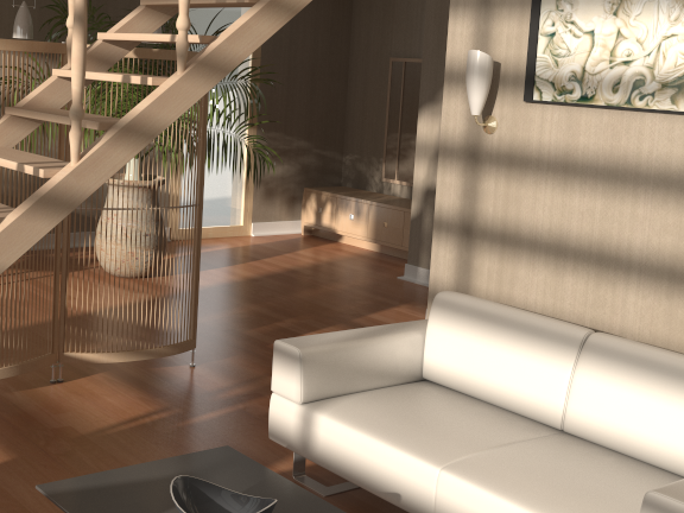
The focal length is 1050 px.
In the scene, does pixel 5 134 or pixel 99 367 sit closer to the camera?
pixel 5 134

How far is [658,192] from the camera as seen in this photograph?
3957mm

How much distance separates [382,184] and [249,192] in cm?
127

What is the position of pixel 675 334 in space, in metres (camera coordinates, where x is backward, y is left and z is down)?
(-3.95, -1.22, 0.28)

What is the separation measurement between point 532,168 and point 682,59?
80cm

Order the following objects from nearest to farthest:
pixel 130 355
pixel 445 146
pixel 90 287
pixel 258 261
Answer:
pixel 445 146, pixel 130 355, pixel 90 287, pixel 258 261

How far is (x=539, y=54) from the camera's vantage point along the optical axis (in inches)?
169

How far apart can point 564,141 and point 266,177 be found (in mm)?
5818

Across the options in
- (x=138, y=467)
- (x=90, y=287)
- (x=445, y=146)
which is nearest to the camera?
(x=138, y=467)

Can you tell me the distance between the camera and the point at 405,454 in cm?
348

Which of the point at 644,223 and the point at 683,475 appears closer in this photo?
the point at 683,475

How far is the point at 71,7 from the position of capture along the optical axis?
451cm

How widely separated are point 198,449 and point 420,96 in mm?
4325

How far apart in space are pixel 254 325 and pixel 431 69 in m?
2.63

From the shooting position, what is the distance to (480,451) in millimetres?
3480

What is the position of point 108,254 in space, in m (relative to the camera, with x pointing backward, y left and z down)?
(-7.46, 1.67, -0.01)

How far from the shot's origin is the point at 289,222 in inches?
398

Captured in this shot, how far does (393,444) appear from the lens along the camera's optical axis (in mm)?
3533

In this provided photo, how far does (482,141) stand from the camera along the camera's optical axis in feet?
15.1

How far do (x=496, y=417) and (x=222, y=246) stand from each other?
18.4ft

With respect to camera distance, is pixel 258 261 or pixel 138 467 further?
pixel 258 261

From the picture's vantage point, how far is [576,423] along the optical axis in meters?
3.69

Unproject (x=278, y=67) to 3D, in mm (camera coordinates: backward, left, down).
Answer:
(-9706, 591, -1764)
